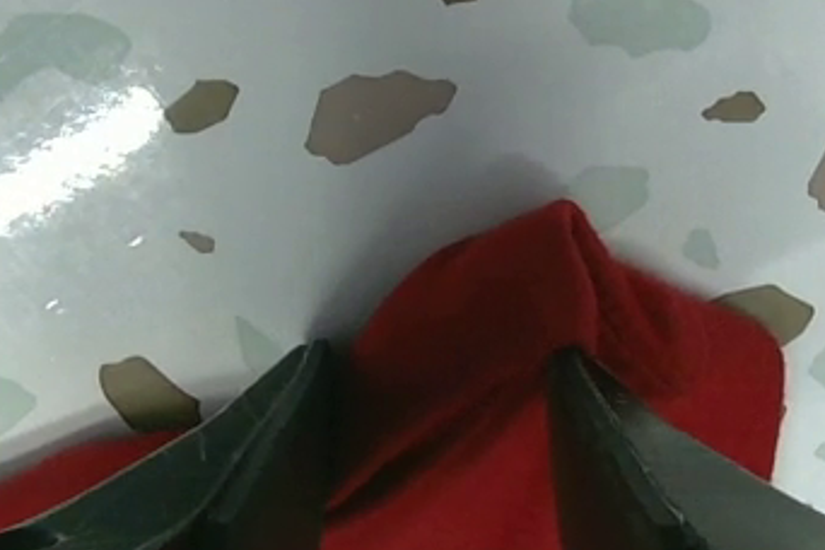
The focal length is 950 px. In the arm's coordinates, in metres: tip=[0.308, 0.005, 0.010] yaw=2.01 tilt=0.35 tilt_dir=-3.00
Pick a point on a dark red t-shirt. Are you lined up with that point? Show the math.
Dark red t-shirt: pixel (490, 302)
Spot straight below the gripper: (437, 367)
Gap right in the image ≈ 0.007 m
Gap up in the image ≈ 0.013 m
Image right, in the arm's axes = (cos(yaw), sin(yaw)) = (cos(2.01), sin(2.01)) = (-0.425, 0.905)
Image up, in the arm's axes = (-sin(yaw), cos(yaw)) = (-0.905, -0.425)
Move = gap right × image right + gap up × image up = 0.007 × (-0.425, 0.905) + 0.013 × (-0.905, -0.425) = (-0.015, 0.001) m
Goal = tip + move = (0.308, 0.005) + (-0.015, 0.001) = (0.293, 0.006) m
Distance to move = √((-0.015)² + 0.001²) = 0.015 m
Lined up (within 0.02 m)? 0.015 < 0.02, so yes
